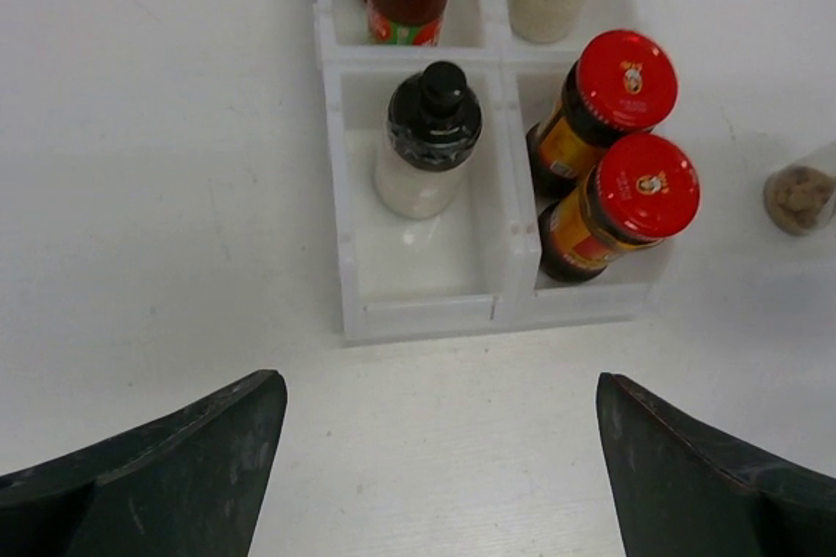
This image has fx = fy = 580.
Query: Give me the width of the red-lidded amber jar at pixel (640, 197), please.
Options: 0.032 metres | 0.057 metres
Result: 0.057 metres
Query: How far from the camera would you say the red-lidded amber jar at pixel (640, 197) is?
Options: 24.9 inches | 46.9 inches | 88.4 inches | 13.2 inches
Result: 13.2 inches
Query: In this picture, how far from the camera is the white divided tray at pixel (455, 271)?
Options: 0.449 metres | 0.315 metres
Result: 0.449 metres
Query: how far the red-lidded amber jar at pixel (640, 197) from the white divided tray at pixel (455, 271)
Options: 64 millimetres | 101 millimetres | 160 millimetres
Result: 160 millimetres
